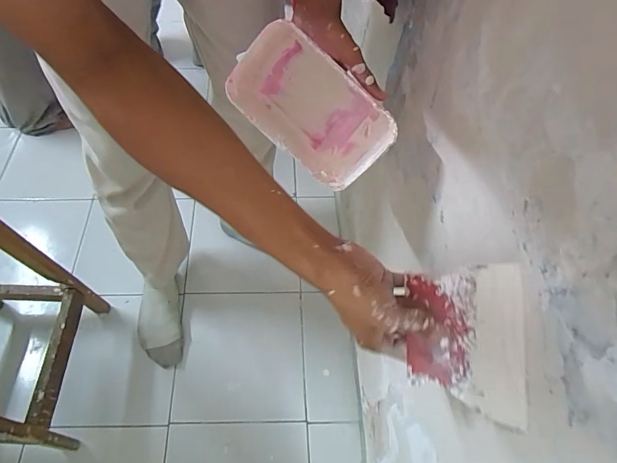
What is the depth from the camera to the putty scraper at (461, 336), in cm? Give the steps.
Opposite edges: (511, 263), (511, 429)
Physical size parallel to the image plane ≈ 14.4 cm
Apparent size = 429 - 263 = 166 px
Focal length ≈ 400 px
Depth = focal length · physical size / apparent size = 400 · 14.4 / 166 = 34.7 cm
